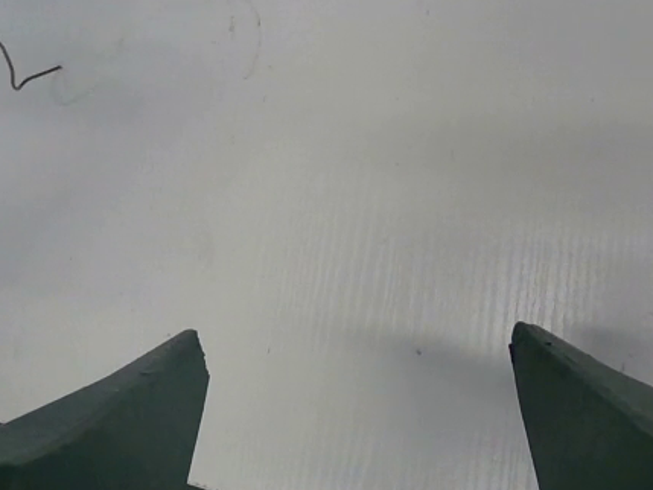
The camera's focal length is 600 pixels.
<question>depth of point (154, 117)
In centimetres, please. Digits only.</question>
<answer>33.0</answer>
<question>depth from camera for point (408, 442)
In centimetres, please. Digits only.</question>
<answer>24.2</answer>
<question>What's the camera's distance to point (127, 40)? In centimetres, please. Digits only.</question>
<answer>34.7</answer>
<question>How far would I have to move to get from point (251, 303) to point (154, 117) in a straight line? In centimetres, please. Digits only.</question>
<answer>12.1</answer>
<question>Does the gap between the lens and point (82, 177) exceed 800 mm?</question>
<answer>Nope.</answer>
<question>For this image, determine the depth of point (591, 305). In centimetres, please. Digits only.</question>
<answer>21.7</answer>
